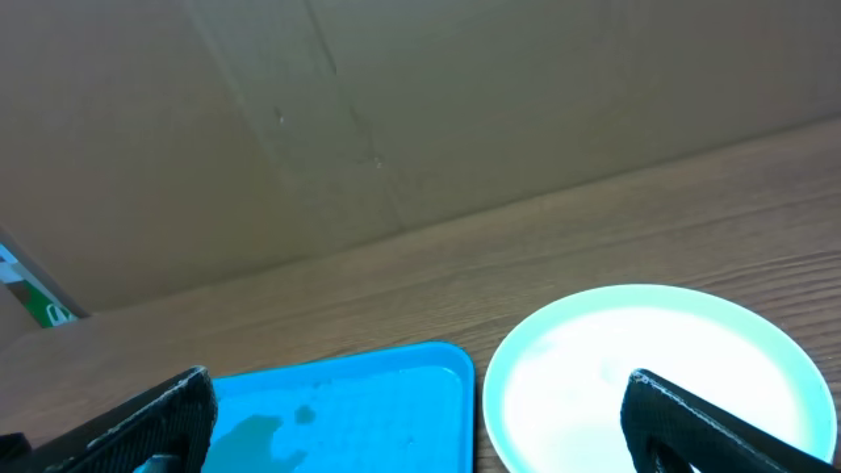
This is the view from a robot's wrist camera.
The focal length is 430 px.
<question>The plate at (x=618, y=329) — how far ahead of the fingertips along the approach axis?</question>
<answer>19.7 centimetres.</answer>
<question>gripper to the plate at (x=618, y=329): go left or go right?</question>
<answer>Right.</answer>
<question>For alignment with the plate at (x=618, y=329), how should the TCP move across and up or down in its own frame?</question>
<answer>Right by 15.4 centimetres, then down by 13.1 centimetres.</answer>
